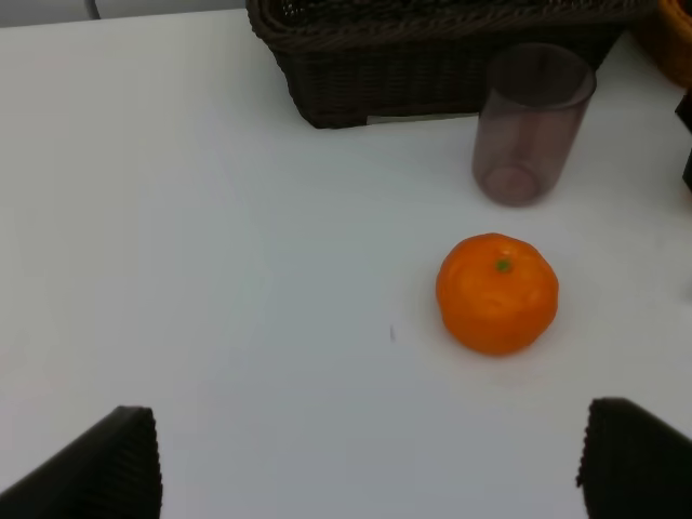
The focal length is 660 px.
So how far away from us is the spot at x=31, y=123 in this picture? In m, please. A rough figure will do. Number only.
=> 0.56
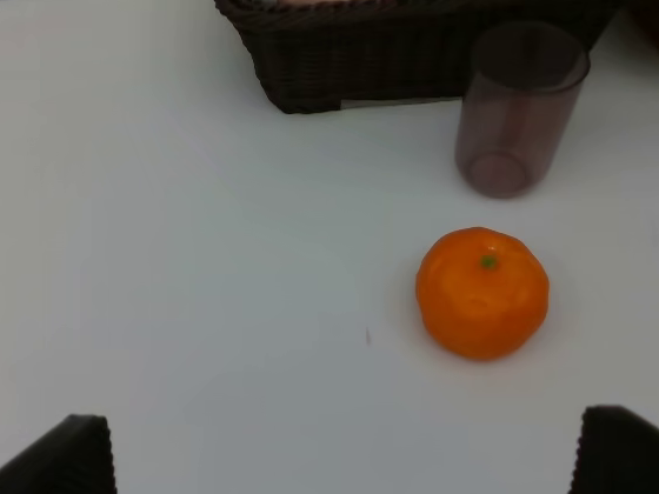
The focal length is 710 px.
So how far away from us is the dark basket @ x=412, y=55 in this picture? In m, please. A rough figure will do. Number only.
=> 0.52
